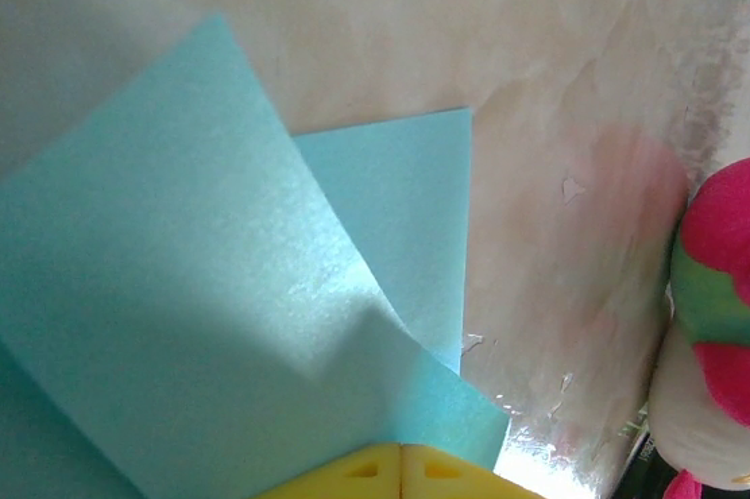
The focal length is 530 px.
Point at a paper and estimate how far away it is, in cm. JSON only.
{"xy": [169, 273], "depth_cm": 5.4}
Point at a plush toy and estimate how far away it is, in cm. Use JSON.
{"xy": [745, 364], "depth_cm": 24.6}
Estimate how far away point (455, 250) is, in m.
0.098
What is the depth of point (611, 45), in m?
0.131
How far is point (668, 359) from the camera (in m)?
0.295
